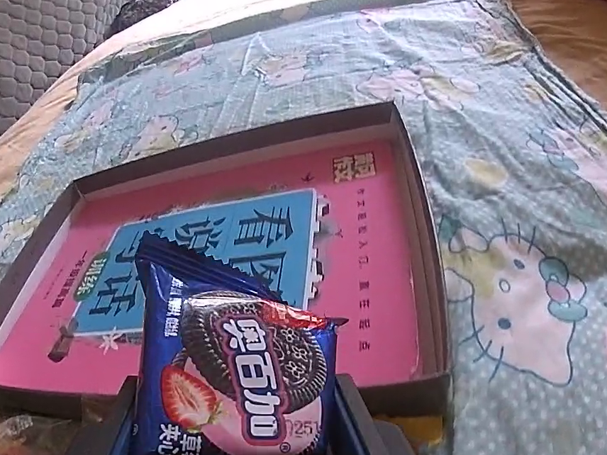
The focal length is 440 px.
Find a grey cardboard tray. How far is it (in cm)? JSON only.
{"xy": [420, 396], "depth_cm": 14.9}
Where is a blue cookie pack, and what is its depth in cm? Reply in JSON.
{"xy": [235, 402], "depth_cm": 9.5}
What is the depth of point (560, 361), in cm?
15.2
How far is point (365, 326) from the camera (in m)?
0.201
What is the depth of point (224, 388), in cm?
9.7
